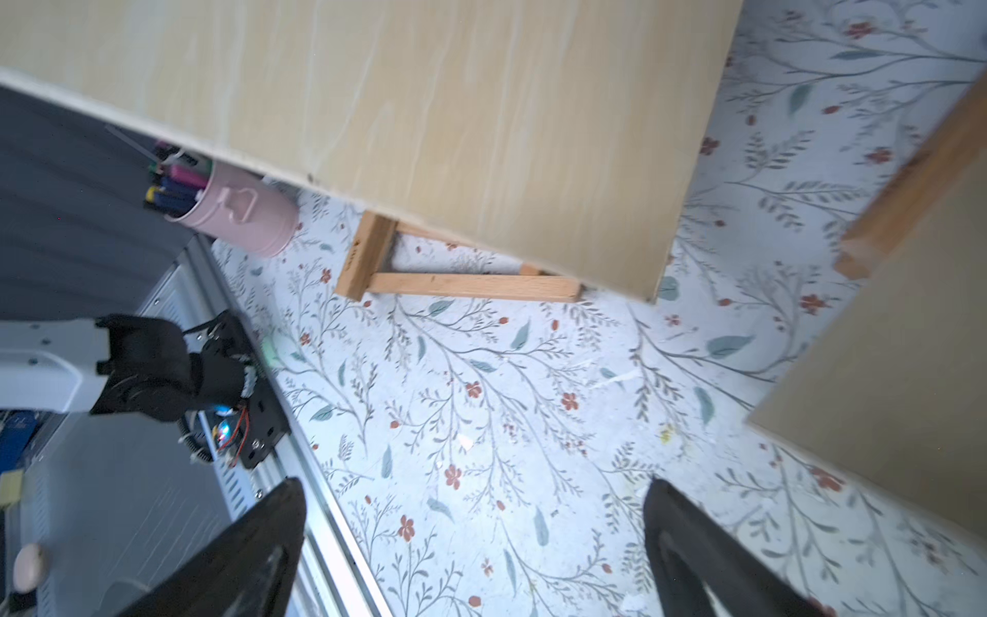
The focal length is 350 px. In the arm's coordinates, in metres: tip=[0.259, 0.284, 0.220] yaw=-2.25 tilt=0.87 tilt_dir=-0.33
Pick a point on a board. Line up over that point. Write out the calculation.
Board: pixel (426, 118)
Going straight down, the gripper lands at: (577, 458)
Gap right in the picture ≈ -0.012 m
Gap up in the picture ≈ 0.112 m
Picture right, in the arm's axes = (cos(yaw), sin(yaw)) = (cos(-2.25), sin(-2.25)) = (-0.628, -0.778)
Picture up, in the arm's axes = (-sin(yaw), cos(yaw)) = (0.778, -0.628)
Move = gap right × picture right + gap up × picture up = -0.012 × (-0.628, -0.778) + 0.112 × (0.778, -0.628) = (0.095, -0.061) m
Target = tip + move = (0.259, 0.284) + (0.095, -0.061) = (0.354, 0.223) m
Length of the move = √(0.095² + (-0.061)²) = 0.113 m
Lined up to begin with (within 0.02 m)? 0.113 ≥ 0.02, so no
